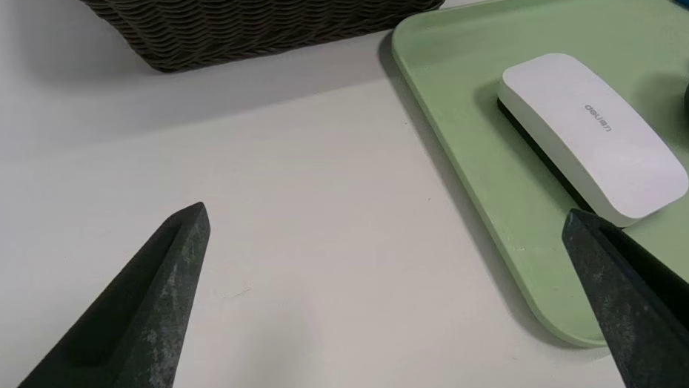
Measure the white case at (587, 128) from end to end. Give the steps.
Real span ≈ 12.8 cm
Edge pixels: (530, 60), (657, 211)
Apparent span = √((657 − 530)² + (211 − 60)²) = 197 px
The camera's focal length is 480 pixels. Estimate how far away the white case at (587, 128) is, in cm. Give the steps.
Depth = focal length × real span ÷ apparent span = 480 × 12.8 ÷ 197 = 31.2 cm
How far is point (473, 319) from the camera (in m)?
0.263
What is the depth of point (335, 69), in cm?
35.0
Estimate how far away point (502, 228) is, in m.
0.289
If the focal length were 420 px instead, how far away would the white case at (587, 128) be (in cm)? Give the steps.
Depth = focal length × real span ÷ apparent span = 420 × 12.8 ÷ 197 = 27.3 cm
